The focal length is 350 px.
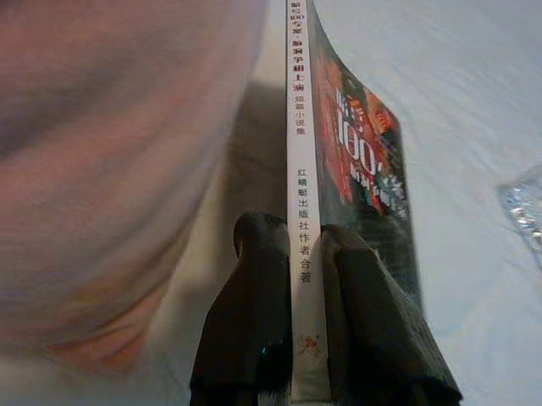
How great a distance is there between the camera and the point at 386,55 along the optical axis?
321 mm

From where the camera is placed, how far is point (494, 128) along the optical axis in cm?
30.8

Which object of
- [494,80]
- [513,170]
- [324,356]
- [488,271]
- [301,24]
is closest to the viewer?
[324,356]

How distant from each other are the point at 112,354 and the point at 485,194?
0.262 meters

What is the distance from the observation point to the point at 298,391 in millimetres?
73

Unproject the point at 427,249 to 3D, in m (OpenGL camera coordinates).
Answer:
(0.094, -0.029, -0.209)

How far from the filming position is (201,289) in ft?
0.531

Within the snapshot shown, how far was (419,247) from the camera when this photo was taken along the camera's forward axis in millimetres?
209

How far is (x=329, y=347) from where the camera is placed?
7.6 centimetres

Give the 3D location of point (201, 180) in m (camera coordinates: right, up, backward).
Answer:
(-0.039, 0.012, -0.189)

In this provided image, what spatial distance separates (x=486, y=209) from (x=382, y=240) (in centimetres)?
11.7

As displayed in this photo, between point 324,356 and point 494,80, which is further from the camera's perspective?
point 494,80

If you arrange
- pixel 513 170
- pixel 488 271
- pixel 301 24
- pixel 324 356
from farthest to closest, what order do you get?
pixel 513 170
pixel 488 271
pixel 301 24
pixel 324 356

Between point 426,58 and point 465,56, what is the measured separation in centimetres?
6.7

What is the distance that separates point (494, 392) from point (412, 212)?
105mm

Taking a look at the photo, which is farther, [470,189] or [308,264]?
[470,189]

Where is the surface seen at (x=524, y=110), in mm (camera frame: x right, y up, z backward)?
(256, 94, -347)

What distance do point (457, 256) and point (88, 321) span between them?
8.09 inches

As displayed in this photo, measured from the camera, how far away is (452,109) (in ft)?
1.000

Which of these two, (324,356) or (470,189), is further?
(470,189)

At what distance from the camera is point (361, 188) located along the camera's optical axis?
185 mm

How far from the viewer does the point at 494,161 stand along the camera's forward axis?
28.1 centimetres

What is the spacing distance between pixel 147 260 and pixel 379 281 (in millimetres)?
121
